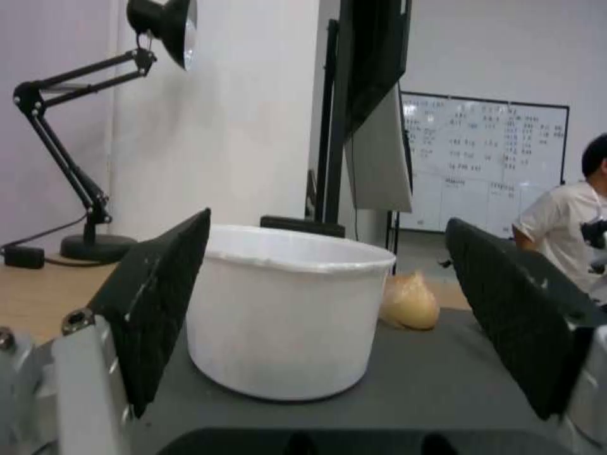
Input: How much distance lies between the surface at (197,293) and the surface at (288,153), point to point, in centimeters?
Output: About 61.6 centimeters, straight-line.
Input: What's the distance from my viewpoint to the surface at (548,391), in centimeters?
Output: 8.3 centimeters.
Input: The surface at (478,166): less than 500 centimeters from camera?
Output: Yep.
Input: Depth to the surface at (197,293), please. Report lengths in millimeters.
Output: It's 265 millimeters away.
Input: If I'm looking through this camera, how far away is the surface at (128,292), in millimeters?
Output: Estimated at 80 millimeters.
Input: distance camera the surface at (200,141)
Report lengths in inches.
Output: Approximately 33.2 inches.
